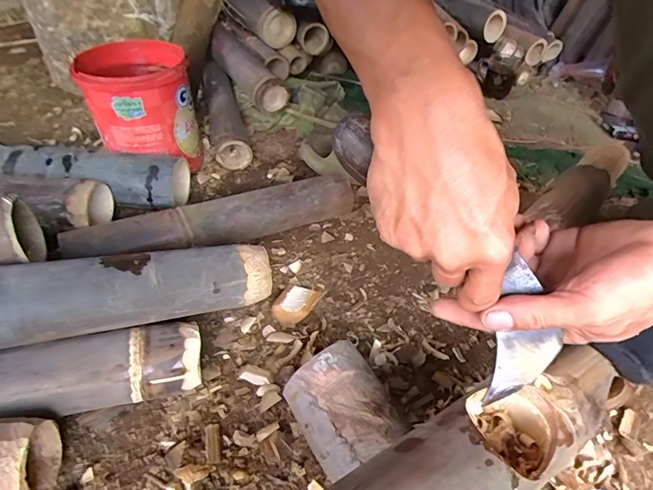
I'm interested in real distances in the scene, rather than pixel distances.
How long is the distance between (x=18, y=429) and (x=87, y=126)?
55.9 cm

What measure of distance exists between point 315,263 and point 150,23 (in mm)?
544

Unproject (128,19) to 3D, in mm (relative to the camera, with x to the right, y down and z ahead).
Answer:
(-330, -374, 679)

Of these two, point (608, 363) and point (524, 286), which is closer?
point (524, 286)

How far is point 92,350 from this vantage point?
318mm

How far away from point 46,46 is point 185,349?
0.675 m

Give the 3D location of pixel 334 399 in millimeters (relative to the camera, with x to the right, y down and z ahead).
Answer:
(6, 121, 320)

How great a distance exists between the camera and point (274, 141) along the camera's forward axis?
72.3 centimetres

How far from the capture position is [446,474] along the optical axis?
22.4cm

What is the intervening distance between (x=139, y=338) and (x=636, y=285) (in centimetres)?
34.5

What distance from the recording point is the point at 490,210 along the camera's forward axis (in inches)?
8.43

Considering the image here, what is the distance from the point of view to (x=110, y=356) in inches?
12.53

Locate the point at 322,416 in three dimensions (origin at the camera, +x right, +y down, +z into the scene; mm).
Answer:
(-3, 132, 315)

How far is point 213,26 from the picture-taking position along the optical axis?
31.40 inches

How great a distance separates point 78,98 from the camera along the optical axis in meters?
0.732

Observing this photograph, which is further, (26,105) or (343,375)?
(26,105)

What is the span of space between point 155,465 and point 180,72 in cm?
43.9

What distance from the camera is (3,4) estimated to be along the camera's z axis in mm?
914

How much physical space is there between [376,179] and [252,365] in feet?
0.795

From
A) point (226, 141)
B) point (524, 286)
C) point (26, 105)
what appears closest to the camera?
point (524, 286)

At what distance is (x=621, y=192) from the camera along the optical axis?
27.29 inches

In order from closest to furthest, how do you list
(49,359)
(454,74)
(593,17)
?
1. (454,74)
2. (49,359)
3. (593,17)
